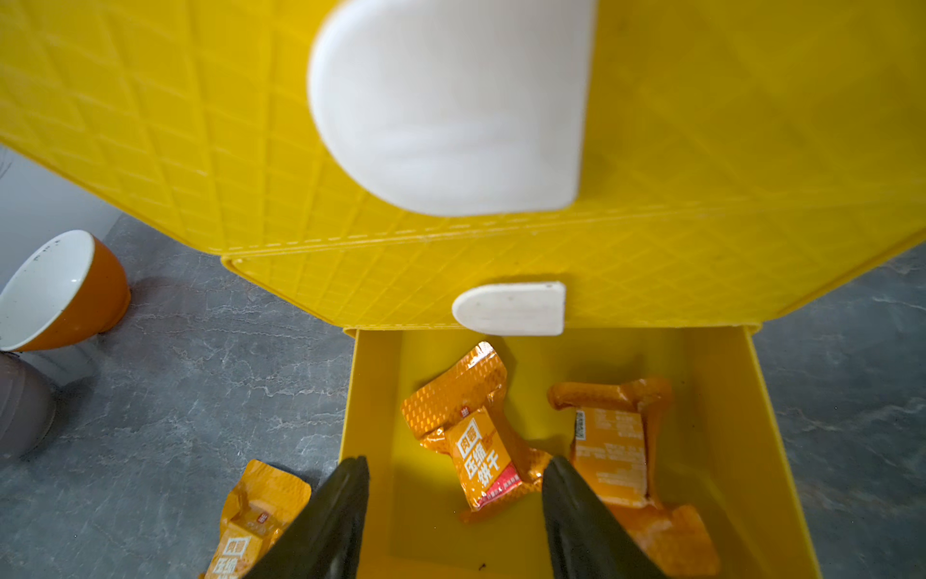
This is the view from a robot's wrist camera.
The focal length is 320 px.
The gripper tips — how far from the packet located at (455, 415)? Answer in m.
0.108 m
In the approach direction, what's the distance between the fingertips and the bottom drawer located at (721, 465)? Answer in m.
0.042 m
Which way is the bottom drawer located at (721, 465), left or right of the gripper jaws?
Right
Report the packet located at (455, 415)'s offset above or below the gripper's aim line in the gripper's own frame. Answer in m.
0.068 m down
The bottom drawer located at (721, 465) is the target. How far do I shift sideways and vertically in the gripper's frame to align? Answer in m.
0.128 m right, 0.052 m down
